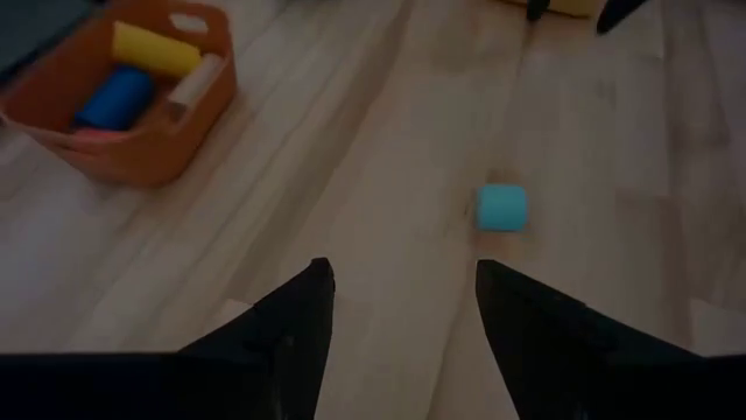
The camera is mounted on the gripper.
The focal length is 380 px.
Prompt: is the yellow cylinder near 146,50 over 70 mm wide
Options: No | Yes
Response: No

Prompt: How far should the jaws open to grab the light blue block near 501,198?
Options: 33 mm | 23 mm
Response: 33 mm

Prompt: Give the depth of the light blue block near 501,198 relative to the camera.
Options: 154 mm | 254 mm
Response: 254 mm

